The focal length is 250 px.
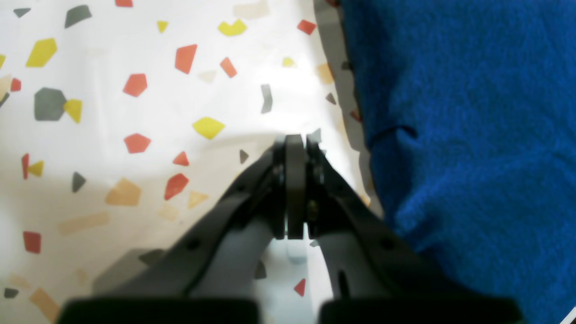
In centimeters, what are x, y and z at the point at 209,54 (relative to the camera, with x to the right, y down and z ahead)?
(-3.8, -5.0, 11.1)

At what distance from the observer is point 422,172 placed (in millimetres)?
114

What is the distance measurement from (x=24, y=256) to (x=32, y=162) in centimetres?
3.6

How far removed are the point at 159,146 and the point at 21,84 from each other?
2.29 inches

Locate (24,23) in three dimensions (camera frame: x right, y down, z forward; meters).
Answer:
(-0.108, -0.057, 0.096)

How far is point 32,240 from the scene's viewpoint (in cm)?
9.3

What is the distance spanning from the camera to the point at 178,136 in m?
0.105

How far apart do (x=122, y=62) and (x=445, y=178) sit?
154mm

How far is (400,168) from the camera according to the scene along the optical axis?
11.6cm

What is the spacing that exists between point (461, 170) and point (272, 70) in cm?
10.3

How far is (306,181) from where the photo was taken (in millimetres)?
96

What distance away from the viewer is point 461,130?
0.388 ft

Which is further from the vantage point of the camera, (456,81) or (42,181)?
(456,81)

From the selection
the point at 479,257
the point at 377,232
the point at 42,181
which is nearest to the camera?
the point at 377,232

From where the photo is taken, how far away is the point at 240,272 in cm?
8.0

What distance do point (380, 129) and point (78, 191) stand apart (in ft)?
0.433

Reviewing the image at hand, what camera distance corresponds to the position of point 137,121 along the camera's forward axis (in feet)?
0.335

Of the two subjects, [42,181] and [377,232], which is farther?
[42,181]

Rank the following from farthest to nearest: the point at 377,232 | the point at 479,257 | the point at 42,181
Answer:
the point at 479,257, the point at 42,181, the point at 377,232

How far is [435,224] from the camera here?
115 mm

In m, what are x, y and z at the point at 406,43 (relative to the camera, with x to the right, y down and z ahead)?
(0.052, -0.055, 0.111)

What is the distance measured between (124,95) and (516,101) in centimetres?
18.5
